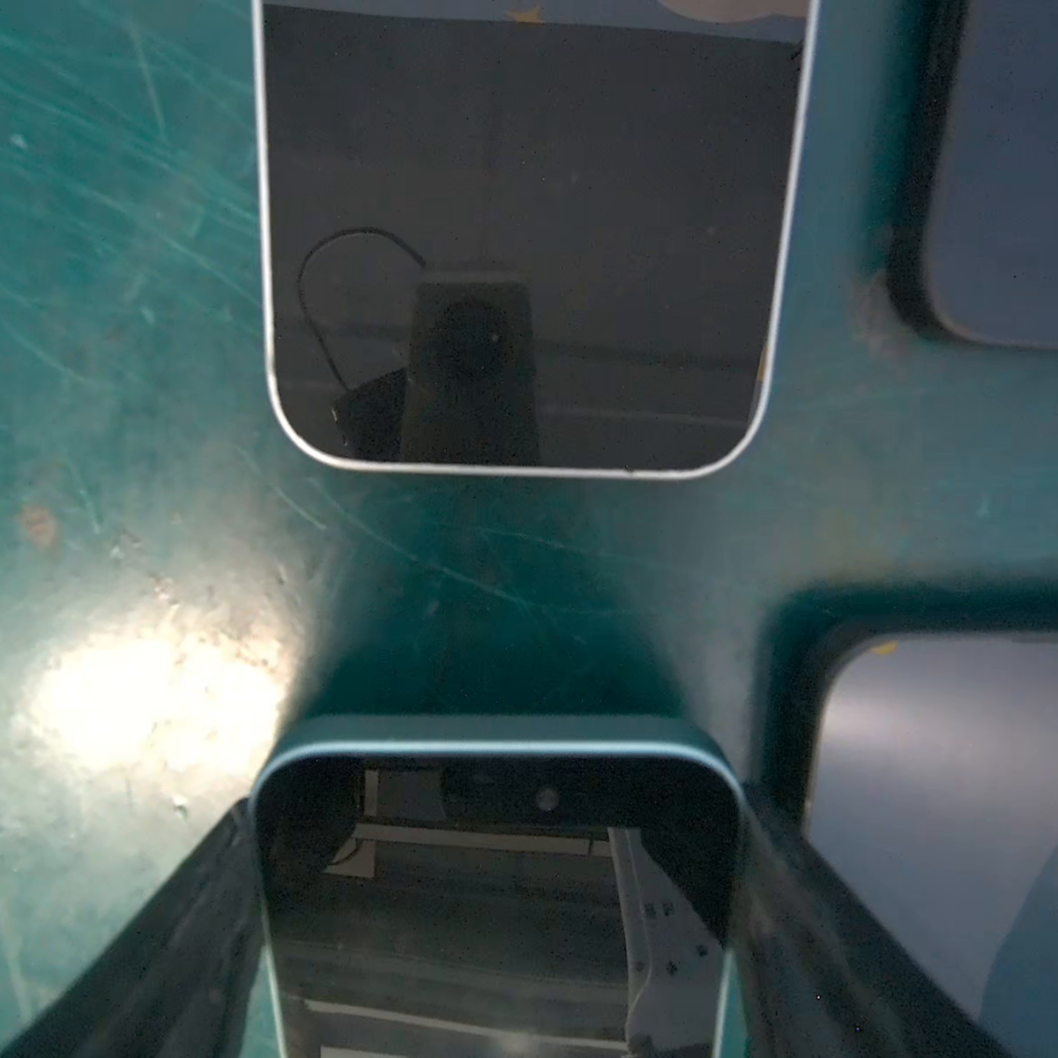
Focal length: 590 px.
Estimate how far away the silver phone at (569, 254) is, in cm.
8.5
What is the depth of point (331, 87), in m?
0.081
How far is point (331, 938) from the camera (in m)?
0.089
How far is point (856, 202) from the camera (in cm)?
8.8
